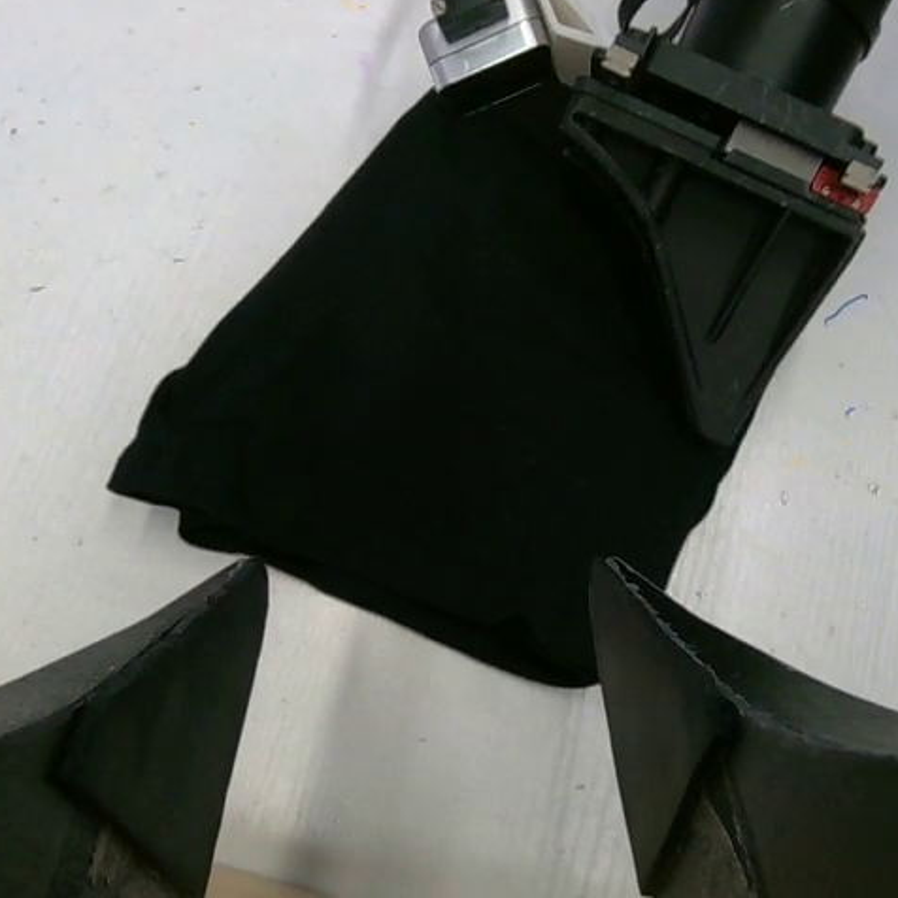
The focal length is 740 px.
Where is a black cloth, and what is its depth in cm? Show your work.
Location: (432, 417)
Edge pixels: (286, 255), (687, 532)
Span in the image = sqrt((687 - 286)**2 + (532 - 255)**2) = 487 px
True span ~ 18.1 cm
Distance = focal length * true span / span in the image = 740 * 18.1 / 487 = 27.5 cm
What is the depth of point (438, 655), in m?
0.250
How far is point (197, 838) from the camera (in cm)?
10.9
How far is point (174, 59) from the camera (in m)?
0.311
